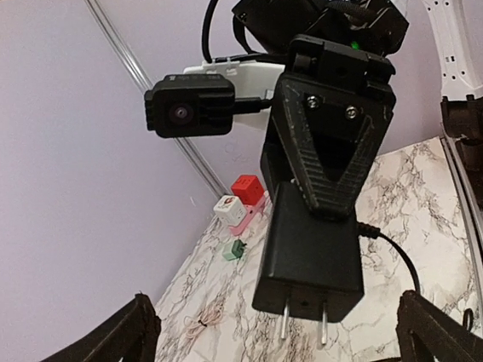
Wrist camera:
If the small white block at pixel 229,209 stays put, does the black plug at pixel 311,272 need a nudge closer to the camera or farther from the camera to meet it?
Farther.

Toward which side of the frame must the black plug be moved to get to the small white block at pixel 229,209? Say left or right.
Left.

Hey, quick question: would the small white block at pixel 229,209 be narrow enough for the gripper if the fingers open to 100 mm?
Yes.

